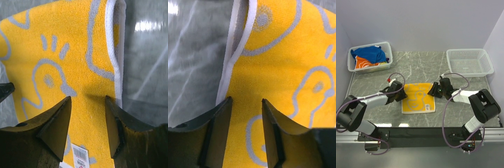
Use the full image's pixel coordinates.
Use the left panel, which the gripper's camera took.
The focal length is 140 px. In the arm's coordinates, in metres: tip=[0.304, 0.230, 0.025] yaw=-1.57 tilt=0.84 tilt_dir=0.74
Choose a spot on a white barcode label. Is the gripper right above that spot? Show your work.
White barcode label: at (81, 154)
Spot straight below the gripper: (91, 98)
Gap right in the image ≈ -0.021 m
Gap up in the image ≈ -0.093 m
Image right, in the arm's axes = (cos(yaw), sin(yaw)) = (cos(-1.57), sin(-1.57)) = (0.001, -1.000)
Image up, in the arm's axes = (-sin(yaw), cos(yaw)) = (1.000, 0.001)
Move = gap right * image right + gap up * image up = -0.021 * (0.001, -1.000) + (-0.093) * (1.000, 0.001) = (-0.093, 0.021) m
New position = tip + move = (0.304, 0.230) + (-0.093, 0.021) = (0.211, 0.251) m
Length of the move = sqrt((-0.093)^2 + 0.021^2) = 0.095 m
Lined up (within 0.02 m)? 0.095 >= 0.02, so no
